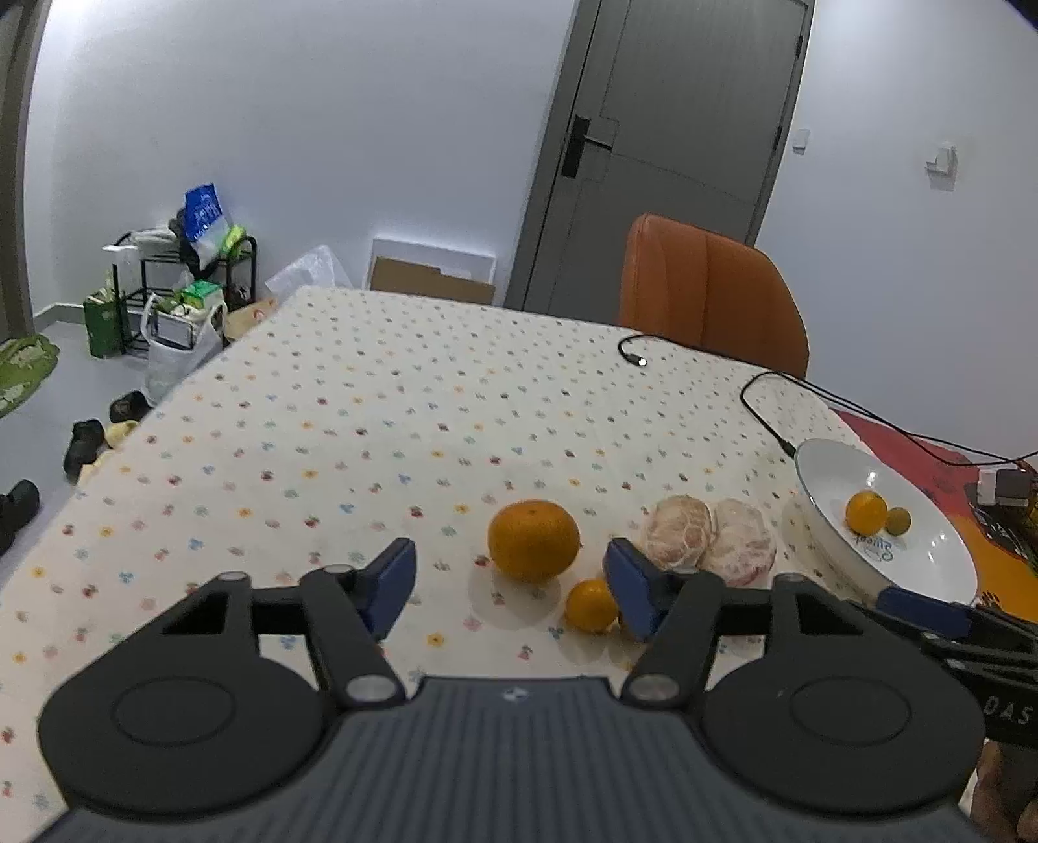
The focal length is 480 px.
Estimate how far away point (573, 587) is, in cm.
21.5
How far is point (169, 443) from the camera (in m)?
0.245
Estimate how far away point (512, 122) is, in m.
1.431
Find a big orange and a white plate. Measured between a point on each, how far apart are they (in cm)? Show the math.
Big orange: pixel (531, 539), depth ≈ 21.6 cm
White plate: pixel (913, 566), depth ≈ 29.6 cm
Difference in the image plane ≈ 34.2 cm
Depth difference = 29.6 - 21.6 = 8.0 cm
Straight-line distance = sqrt(difference in the image plane^2 + depth difference^2) = sqrt(34.2^2 + 8.0^2) = 35.1 cm
